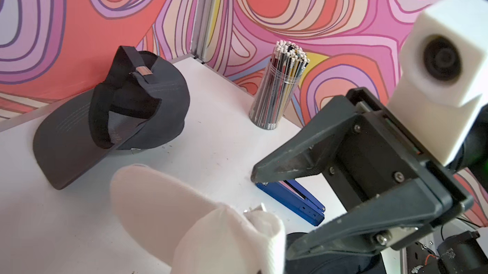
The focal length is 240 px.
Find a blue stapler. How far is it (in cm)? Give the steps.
Position in the image: (290, 194)
Edge pixels: (286, 206), (301, 185)
Span in the image = sqrt((301 - 286)^2 + (206 - 185)^2) = 26 px
Real span ≈ 4.9 cm
Distance from the camera = focal length * real span / span in the image = 240 * 4.9 / 26 = 45.2 cm
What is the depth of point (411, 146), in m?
0.15
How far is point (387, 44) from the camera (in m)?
0.56
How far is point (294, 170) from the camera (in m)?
0.17
